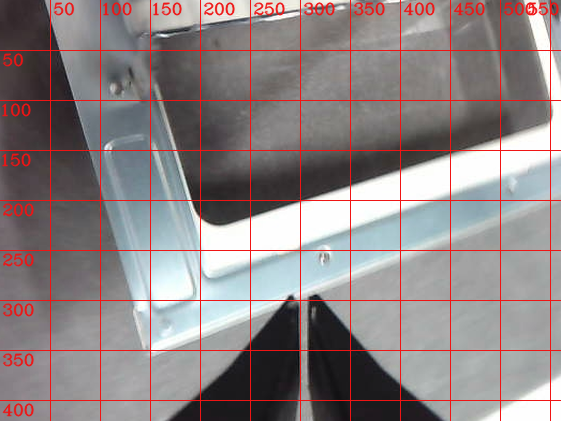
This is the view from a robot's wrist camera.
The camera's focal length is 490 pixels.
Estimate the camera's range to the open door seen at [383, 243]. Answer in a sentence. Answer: The distance from the camera to the open door seen at [383, 243] comes out to 240 millimetres.
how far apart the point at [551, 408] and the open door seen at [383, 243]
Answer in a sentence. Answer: In the real scene, the point at [551, 408] and the open door seen at [383, 243] are separated by 200 millimetres, point to point.
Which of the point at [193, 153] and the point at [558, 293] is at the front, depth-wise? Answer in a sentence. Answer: Checking the point at [193, 153] against the point at [558, 293], the one with less depth is the point at [193, 153].
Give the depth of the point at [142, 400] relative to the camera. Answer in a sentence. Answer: The point at [142, 400] lies at roughly 238 millimetres from the camera.
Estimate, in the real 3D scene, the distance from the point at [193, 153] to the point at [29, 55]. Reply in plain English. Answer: Straight-line distance, the point at [193, 153] to the point at [29, 55]: 85 millimetres.
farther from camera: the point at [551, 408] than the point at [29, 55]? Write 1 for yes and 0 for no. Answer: 1
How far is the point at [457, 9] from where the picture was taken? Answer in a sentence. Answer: In this image, the depth of the point at [457, 9] is roughly 315 millimetres.
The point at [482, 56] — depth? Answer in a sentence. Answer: In this image, the depth of the point at [482, 56] is roughly 320 millimetres.
